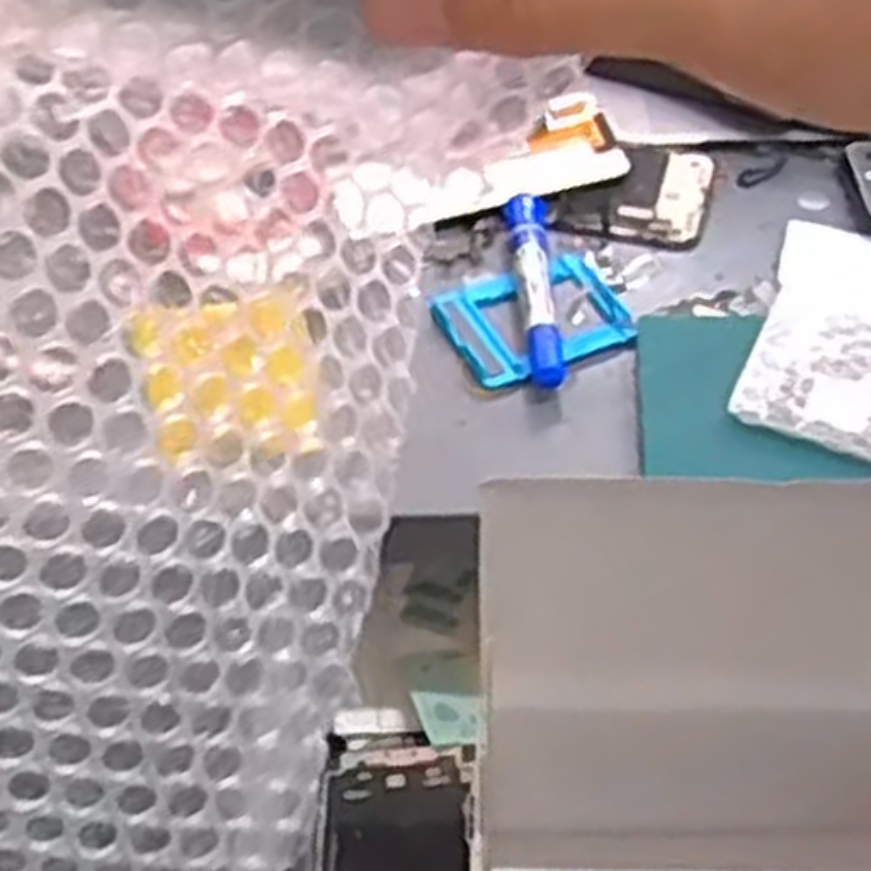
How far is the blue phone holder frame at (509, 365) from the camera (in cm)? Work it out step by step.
Edge pixels: (449, 346), (621, 299)
True size across the view ≈ 8.7 cm
Apparent size = √((621 - 449)² + (346 - 299)²) = 178 px
Focal length ≈ 1310 px
Depth = focal length × true size / apparent size = 1310 × 8.7 / 178 = 64.0 cm
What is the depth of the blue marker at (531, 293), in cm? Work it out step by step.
Edge pixels: (522, 195), (548, 392)
True size across the view ≈ 9.7 cm
Apparent size = √((548 - 522)² + (392 - 195)²) = 199 px
Depth = focal length × true size / apparent size = 1310 × 9.7 / 199 = 63.9 cm
